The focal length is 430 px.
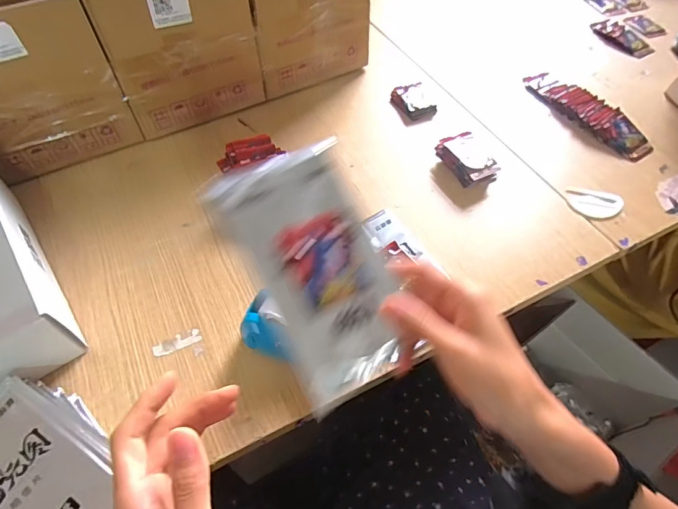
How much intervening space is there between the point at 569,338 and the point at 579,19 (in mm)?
714

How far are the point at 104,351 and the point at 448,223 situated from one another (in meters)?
0.438

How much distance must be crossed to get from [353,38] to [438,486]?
67.3cm

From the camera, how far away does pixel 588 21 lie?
888mm

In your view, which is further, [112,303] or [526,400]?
[112,303]

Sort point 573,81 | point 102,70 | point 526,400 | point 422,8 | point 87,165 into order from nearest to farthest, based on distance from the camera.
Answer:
point 526,400 < point 102,70 < point 87,165 < point 573,81 < point 422,8

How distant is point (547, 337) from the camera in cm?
111.5

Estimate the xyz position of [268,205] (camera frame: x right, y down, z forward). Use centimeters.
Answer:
(-5.2, -3.6, 31.7)

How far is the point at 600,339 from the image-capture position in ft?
3.189

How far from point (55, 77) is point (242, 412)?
469 mm

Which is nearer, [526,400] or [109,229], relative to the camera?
[526,400]

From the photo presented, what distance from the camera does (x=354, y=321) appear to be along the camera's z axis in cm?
31.3

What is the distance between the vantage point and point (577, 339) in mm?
1030

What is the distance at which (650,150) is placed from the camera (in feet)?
2.121

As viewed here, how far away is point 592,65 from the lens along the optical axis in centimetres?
77.4

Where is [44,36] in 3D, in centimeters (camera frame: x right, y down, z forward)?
(-34.3, -25.4, 50.1)

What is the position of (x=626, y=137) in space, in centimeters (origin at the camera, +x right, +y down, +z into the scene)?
(43.3, -17.6, 64.8)

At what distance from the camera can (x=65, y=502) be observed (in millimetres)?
347

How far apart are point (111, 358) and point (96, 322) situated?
0.052 meters

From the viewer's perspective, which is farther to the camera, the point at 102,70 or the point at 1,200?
the point at 102,70

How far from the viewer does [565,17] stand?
906 mm

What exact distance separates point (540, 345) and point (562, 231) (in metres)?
0.693

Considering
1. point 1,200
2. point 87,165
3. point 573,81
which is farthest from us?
point 573,81
